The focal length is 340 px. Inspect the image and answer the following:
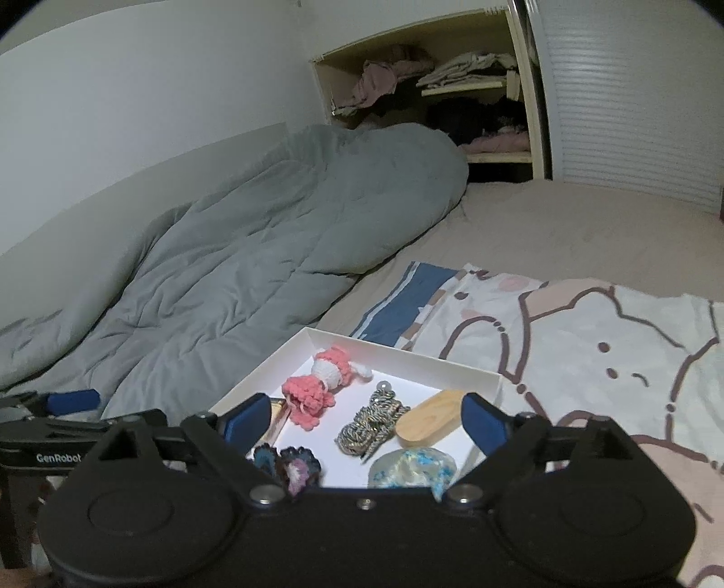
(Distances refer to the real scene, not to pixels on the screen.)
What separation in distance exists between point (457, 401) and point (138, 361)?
19.15 inches

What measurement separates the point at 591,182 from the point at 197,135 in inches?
49.20

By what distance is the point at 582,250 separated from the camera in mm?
593

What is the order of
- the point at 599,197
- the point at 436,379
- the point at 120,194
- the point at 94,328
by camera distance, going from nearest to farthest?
the point at 436,379 < the point at 94,328 < the point at 120,194 < the point at 599,197

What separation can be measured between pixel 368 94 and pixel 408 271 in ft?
2.725

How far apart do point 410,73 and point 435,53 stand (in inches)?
8.29

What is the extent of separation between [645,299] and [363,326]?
486mm

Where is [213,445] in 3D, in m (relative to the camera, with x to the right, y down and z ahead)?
(-0.038, 0.032, 0.071)

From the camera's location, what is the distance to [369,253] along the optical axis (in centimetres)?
70.2

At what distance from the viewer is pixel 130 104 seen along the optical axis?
0.634 m

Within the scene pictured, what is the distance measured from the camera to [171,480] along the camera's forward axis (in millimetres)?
53

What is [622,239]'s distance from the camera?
0.586 metres

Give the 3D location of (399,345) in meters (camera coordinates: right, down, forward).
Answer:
(0.043, 0.044, 0.487)

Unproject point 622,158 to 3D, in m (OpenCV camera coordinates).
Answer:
(0.778, -0.482, 0.736)

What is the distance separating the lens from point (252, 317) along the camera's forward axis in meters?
0.531

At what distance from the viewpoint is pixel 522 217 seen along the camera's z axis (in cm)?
77.2

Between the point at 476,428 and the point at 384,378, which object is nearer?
the point at 476,428

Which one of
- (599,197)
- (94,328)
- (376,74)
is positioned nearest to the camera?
(94,328)

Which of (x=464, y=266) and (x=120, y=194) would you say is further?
(x=120, y=194)

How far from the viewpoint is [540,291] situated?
504 mm

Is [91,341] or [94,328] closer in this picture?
[91,341]

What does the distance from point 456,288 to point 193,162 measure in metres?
0.843

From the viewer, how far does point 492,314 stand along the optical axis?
0.503 meters
